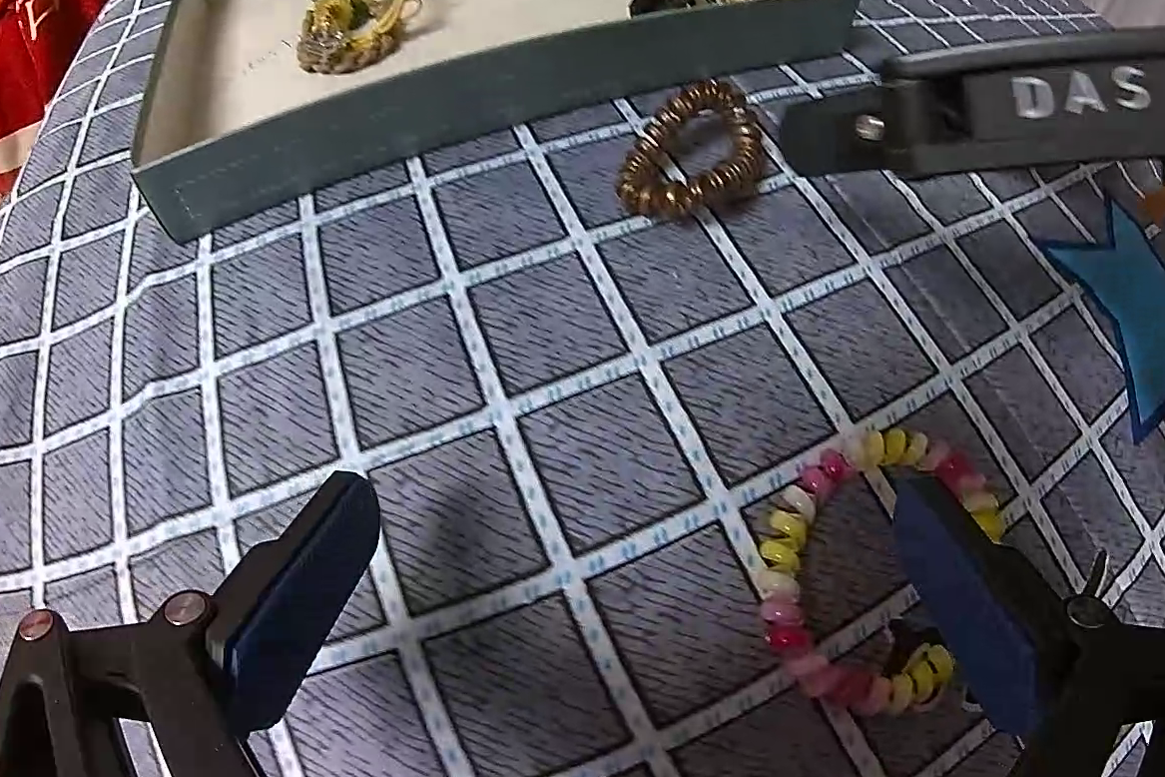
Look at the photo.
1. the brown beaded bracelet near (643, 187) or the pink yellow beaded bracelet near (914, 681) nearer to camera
the pink yellow beaded bracelet
